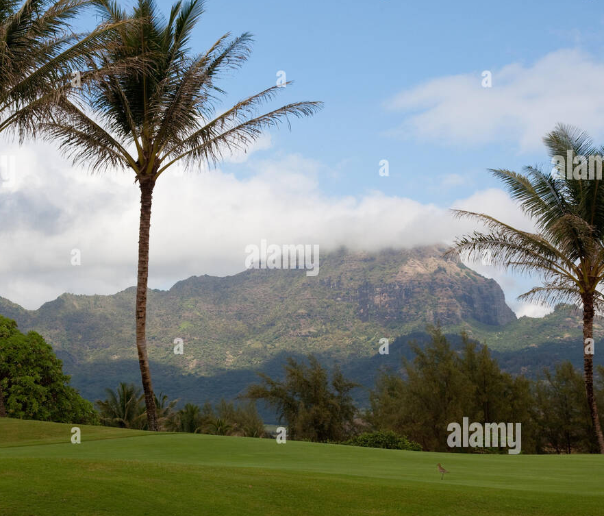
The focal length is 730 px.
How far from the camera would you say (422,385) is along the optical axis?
50782 mm

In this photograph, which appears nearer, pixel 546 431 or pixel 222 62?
pixel 222 62

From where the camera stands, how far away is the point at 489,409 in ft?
164

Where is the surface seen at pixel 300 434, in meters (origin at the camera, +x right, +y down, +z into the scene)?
(-0.13, 12.83, 52.63)

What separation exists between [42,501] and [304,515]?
4041 millimetres

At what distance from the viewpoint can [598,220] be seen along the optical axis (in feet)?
105

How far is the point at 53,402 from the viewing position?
1300 inches

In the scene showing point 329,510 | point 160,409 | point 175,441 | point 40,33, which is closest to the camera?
point 329,510

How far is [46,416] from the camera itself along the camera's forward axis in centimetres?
3183

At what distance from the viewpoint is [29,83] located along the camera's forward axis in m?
23.2

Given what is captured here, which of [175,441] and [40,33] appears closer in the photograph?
[175,441]

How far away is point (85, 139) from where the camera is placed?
26634 mm

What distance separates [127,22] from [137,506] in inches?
660

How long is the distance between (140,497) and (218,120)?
18.5m

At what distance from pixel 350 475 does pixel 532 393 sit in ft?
152

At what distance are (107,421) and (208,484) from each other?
35763mm

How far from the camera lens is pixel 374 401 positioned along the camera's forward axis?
61.3 m

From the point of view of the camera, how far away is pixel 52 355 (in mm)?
34481

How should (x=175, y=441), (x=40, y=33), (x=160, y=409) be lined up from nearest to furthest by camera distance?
(x=175, y=441) → (x=40, y=33) → (x=160, y=409)

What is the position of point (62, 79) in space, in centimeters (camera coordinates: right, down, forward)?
(-776, -576, 2370)

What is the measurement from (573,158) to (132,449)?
24.0 metres

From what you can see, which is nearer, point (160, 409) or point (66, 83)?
point (66, 83)

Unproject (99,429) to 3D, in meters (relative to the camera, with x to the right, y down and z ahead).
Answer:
(-5.74, 4.85, 20.33)
